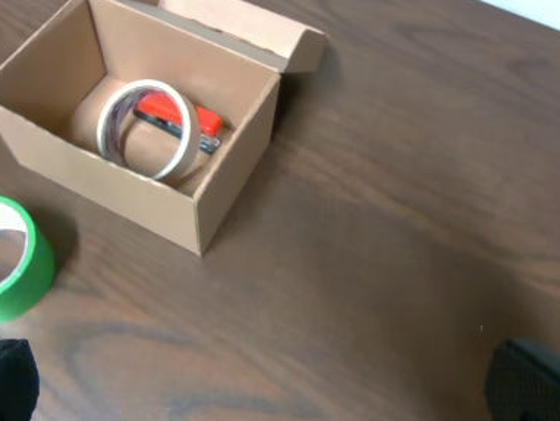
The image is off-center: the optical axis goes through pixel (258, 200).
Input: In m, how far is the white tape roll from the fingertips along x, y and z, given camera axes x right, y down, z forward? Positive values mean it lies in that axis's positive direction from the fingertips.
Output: [-0.115, -0.125, 0.322]
